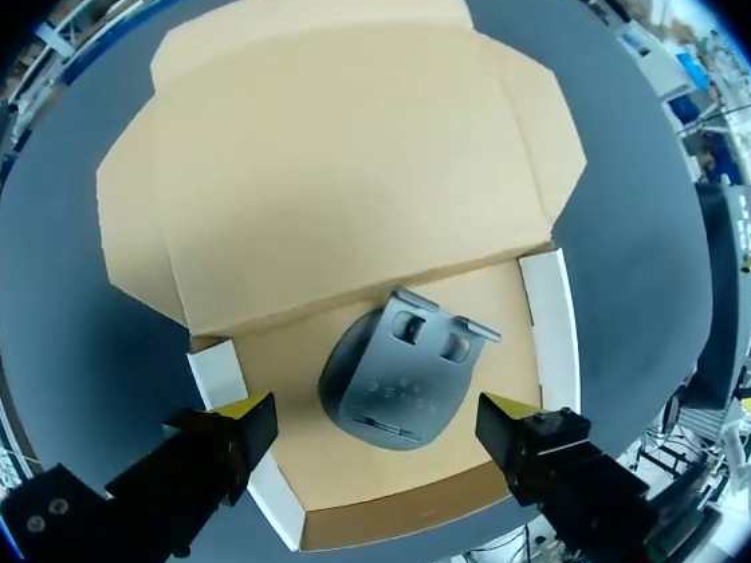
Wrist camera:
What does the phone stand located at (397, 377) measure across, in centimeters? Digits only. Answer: 8
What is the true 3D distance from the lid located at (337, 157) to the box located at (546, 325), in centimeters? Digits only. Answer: 16
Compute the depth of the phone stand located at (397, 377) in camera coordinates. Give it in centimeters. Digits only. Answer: 14
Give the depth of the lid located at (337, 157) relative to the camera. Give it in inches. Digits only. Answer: 4
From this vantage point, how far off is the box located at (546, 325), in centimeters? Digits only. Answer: 16
